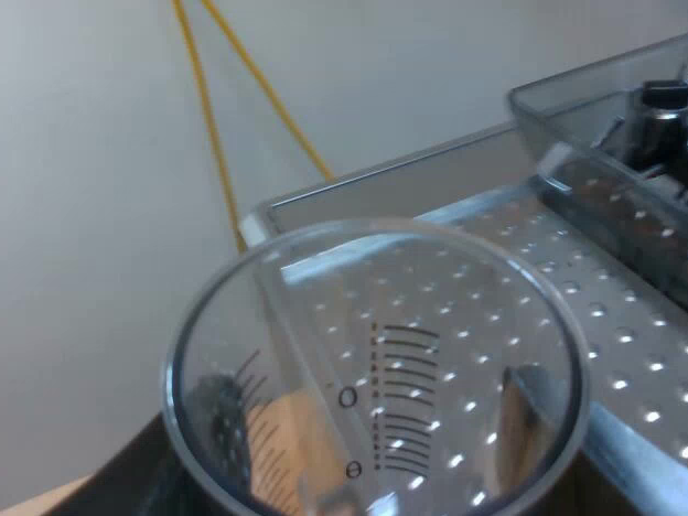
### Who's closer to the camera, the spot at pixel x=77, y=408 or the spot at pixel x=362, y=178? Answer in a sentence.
The spot at pixel x=362, y=178 is nearer.

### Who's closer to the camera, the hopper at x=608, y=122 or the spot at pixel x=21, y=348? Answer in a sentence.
The hopper at x=608, y=122 is nearer.

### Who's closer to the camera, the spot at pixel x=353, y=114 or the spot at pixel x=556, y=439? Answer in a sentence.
The spot at pixel x=556, y=439 is nearer.

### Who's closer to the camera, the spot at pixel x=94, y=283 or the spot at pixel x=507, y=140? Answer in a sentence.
The spot at pixel x=507, y=140 is nearer.

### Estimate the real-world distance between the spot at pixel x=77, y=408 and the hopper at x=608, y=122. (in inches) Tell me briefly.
About 41.4 in.

